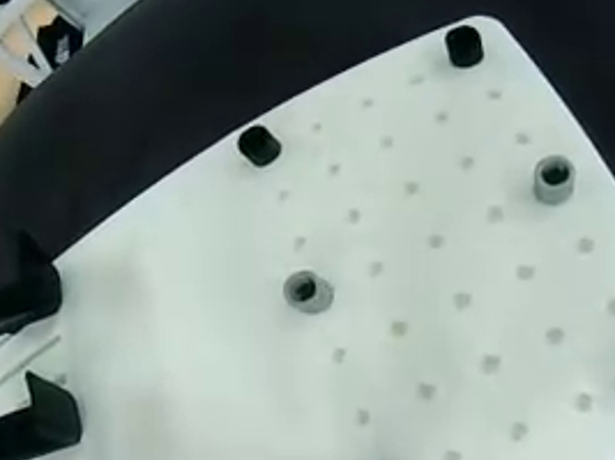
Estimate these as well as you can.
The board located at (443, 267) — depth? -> 0.139 m.
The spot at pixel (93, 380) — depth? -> 0.180 m.
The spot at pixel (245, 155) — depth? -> 0.174 m.
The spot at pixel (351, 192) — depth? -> 0.161 m.
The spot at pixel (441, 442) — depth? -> 0.121 m.
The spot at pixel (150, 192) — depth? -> 0.202 m.
